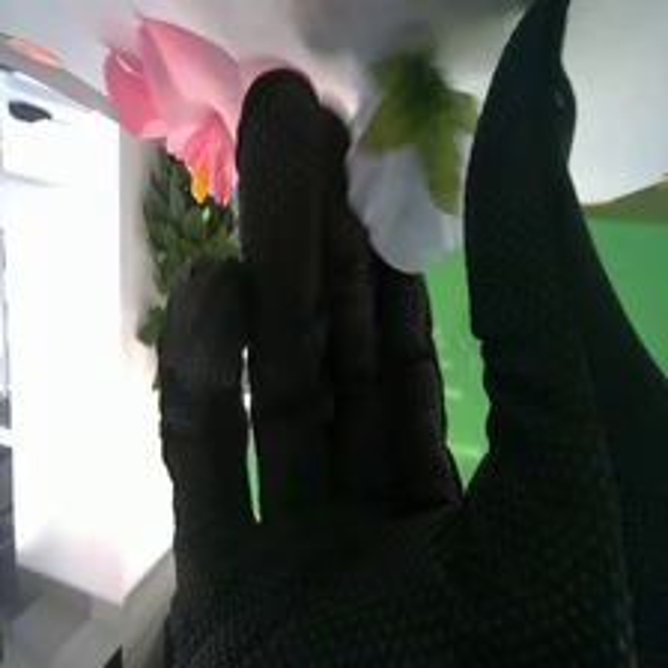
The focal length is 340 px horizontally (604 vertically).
distance from the surface at column 150, row 639 to the surface at column 147, row 469 (meters)? 0.96 m
Is the surface at column 147, row 469 nearer to the point the photo was taken from than the surface at column 58, row 189? no
4 m — is the surface at column 108, row 466 closer than that to the camera? yes
Can you tell how far the surface at column 150, row 639 is from the camera (meters)? 3.14 m
Could you work out the distance between the surface at column 58, row 189 and the surface at column 108, row 466 (meters)? 1.27 m
i need the depth for the surface at column 132, row 296
[meters] 2.70 m
Camera distance of the surface at column 123, row 225 (meters)? 2.58 m
Looking at this photo, what's the depth of the surface at column 16, row 451 (meters)? 2.76 m
